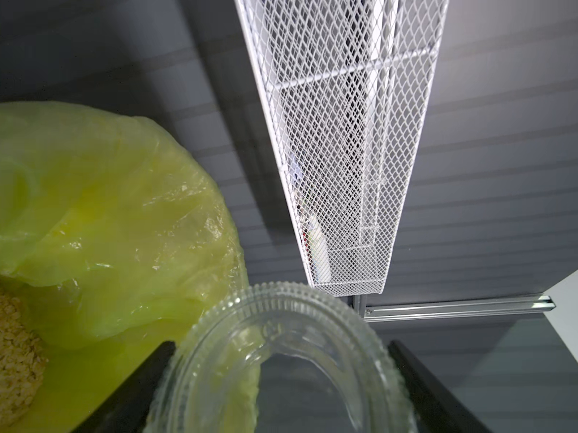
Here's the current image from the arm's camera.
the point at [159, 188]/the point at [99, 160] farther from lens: the point at [159, 188]
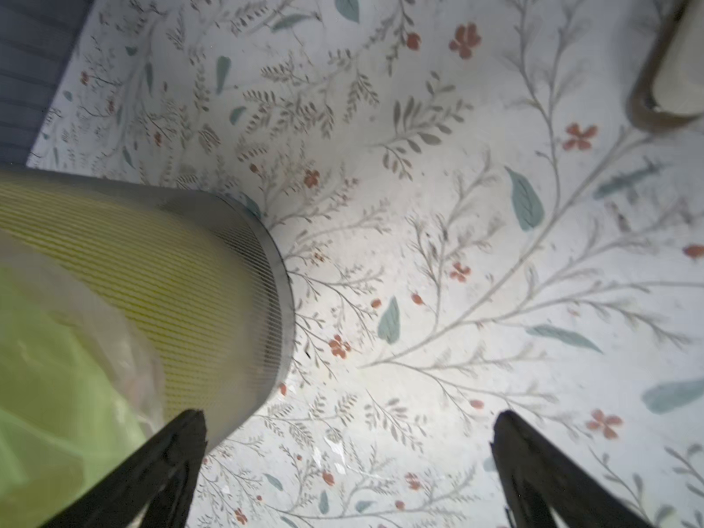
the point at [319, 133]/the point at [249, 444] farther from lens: the point at [249, 444]
